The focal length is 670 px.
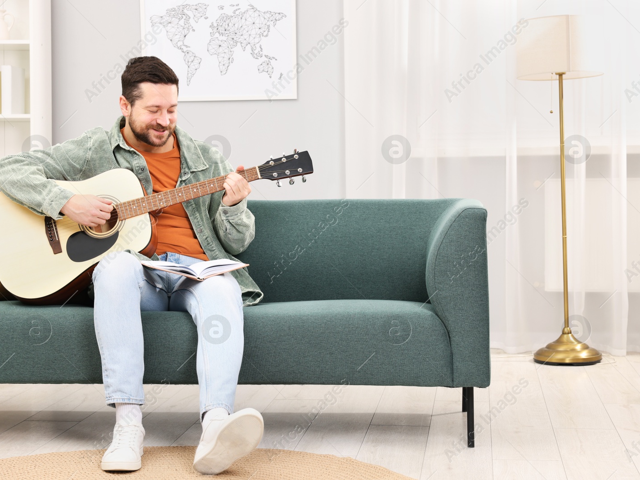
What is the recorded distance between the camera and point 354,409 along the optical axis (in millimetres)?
2077

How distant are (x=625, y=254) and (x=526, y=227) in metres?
0.42

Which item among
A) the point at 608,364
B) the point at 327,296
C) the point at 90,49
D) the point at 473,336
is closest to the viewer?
the point at 473,336

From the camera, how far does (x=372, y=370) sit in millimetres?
1667

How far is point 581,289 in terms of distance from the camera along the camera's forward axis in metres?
2.95

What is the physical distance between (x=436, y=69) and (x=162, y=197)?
1670 millimetres

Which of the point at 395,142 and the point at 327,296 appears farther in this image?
the point at 395,142

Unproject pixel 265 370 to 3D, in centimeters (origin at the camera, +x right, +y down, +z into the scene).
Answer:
(-14, 33, 167)

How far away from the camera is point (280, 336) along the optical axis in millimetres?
1665

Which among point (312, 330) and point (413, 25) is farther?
point (413, 25)

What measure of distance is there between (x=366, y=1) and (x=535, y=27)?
78cm

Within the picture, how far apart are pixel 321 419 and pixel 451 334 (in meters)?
0.52

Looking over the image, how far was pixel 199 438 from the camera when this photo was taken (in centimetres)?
176

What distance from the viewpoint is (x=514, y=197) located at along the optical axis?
2.97 metres

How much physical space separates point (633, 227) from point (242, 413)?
226 centimetres

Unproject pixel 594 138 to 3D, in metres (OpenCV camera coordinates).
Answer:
(1.19, -0.44, 2.94)

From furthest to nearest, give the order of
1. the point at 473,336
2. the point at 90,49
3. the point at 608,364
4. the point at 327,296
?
the point at 90,49 → the point at 608,364 → the point at 327,296 → the point at 473,336

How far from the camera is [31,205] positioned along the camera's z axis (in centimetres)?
175

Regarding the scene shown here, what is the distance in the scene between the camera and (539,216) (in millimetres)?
3010

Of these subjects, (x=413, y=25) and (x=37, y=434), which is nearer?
(x=37, y=434)

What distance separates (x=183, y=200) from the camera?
1817 mm

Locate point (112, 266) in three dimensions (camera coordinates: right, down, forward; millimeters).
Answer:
(-487, 62, 1561)

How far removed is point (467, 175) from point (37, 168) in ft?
6.16
